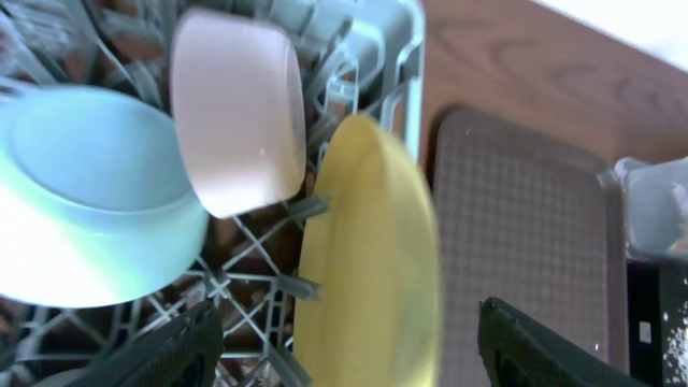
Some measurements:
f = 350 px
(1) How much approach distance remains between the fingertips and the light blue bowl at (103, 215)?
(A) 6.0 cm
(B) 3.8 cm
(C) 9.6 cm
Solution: (A)
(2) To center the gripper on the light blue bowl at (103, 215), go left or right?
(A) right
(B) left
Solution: (B)
